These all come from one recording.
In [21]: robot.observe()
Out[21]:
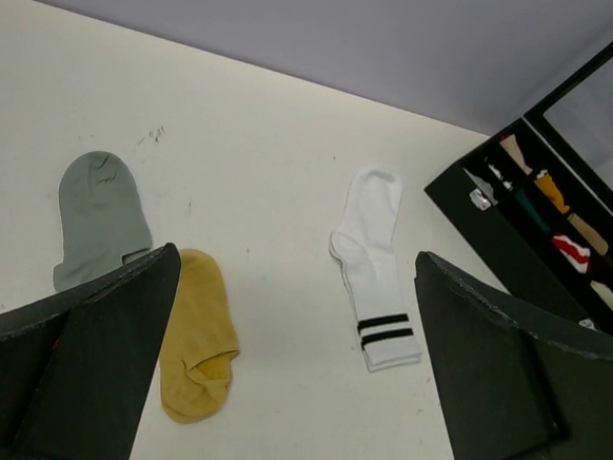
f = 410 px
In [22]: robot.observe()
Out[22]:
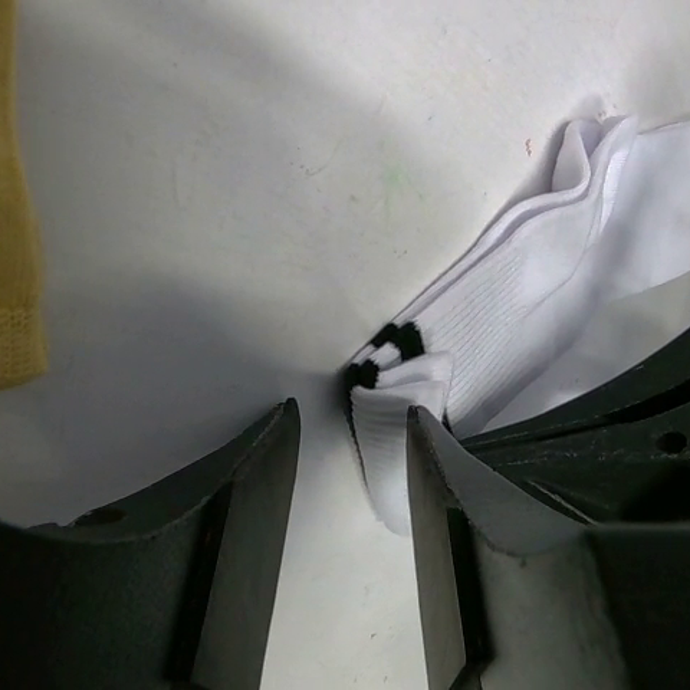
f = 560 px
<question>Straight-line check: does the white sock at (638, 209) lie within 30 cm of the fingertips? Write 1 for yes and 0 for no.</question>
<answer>1</answer>
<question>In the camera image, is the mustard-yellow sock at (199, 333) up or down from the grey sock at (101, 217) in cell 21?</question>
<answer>Down.</answer>
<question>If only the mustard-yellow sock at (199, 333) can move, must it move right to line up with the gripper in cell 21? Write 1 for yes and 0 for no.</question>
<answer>1</answer>
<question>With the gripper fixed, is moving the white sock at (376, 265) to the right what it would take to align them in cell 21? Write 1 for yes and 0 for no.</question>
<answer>0</answer>
